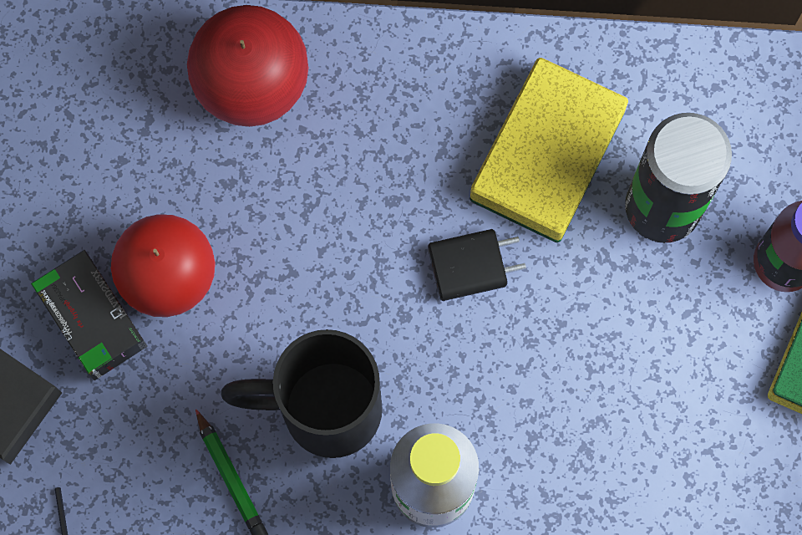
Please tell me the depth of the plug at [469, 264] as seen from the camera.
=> 1.30m.
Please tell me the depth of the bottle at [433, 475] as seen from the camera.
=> 1.14m.
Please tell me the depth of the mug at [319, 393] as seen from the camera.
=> 1.29m.
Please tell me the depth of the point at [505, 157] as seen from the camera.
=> 1.30m.
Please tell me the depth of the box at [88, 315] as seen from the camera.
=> 1.28m.
